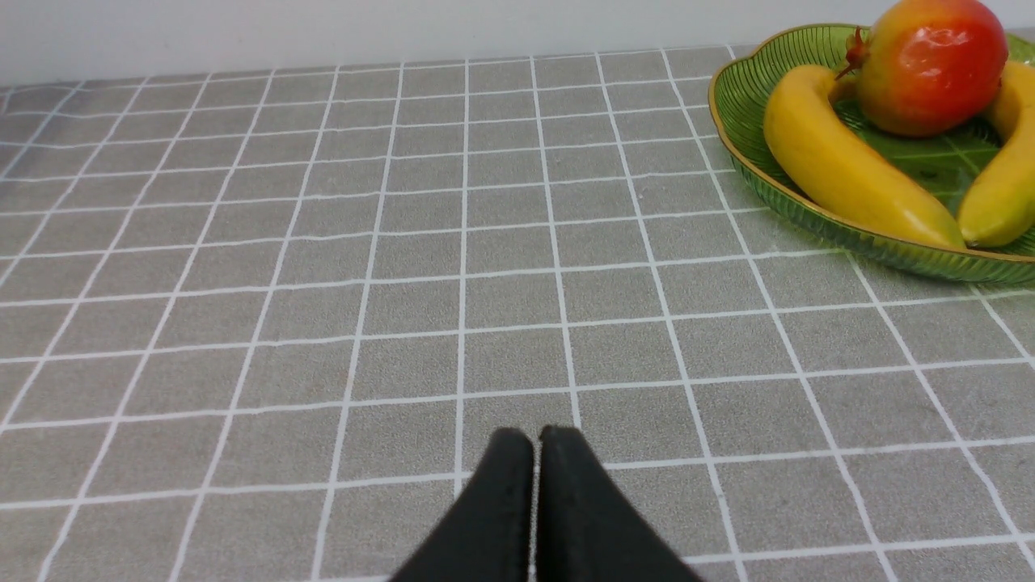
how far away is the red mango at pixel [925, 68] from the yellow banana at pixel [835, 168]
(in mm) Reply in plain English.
The straight-line distance between the yellow banana at pixel [835, 168] and the red mango at pixel [925, 68] is 92 millimeters.
